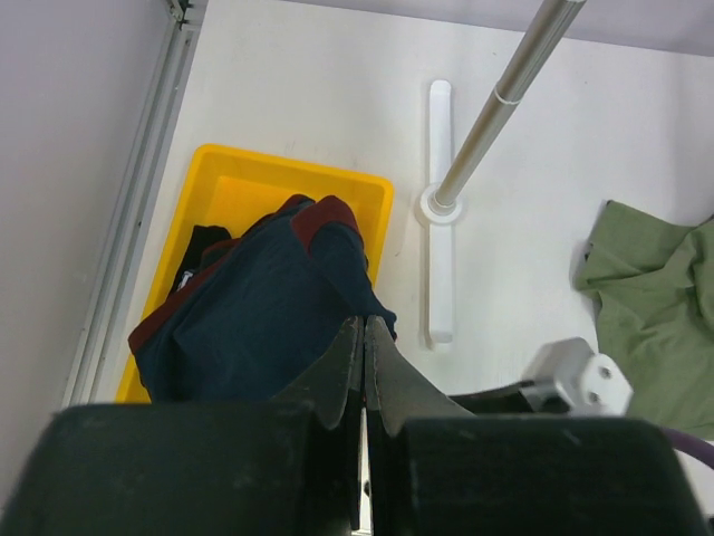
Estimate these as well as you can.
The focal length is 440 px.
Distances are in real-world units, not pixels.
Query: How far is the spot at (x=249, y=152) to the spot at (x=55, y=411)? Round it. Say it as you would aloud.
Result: Sixteen inches
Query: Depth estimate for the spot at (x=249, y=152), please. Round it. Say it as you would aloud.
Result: Twenty-one inches
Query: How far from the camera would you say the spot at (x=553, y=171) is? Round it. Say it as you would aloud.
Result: Twenty-four inches
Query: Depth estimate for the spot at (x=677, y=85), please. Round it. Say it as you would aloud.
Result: Twenty-five inches
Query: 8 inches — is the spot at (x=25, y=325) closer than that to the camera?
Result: No
